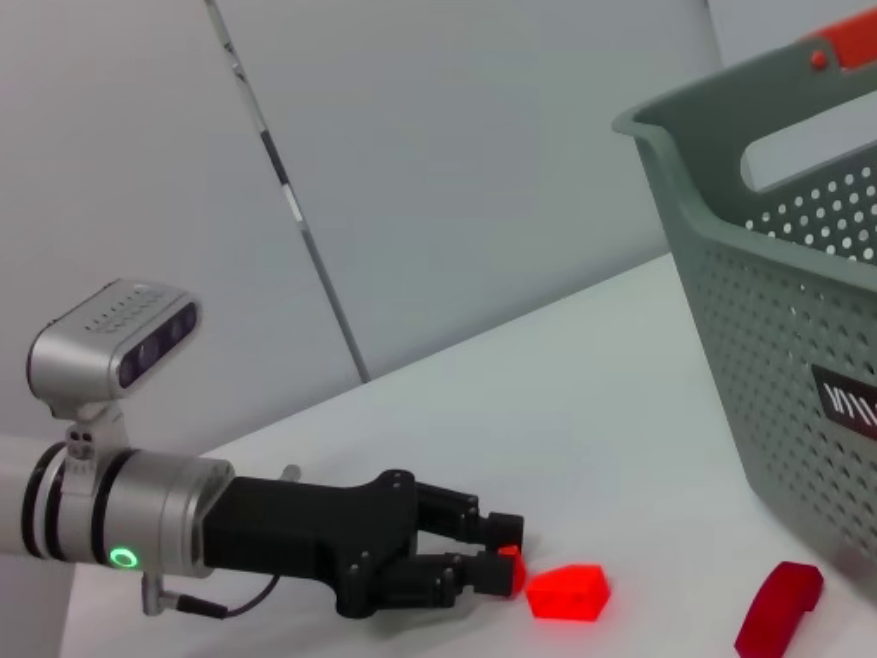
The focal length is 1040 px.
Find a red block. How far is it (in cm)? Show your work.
Location: (570, 593)
Edges: (525, 593), (608, 593)
Size in pixels = 608 - 525 = 83 px
True size: about 3.8 cm
Distance from the camera = focal length * true size / size in pixels = 1040 * 3.8 / 83 = 47.6 cm
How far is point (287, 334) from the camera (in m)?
0.856
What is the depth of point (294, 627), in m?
0.546
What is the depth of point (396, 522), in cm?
49.9
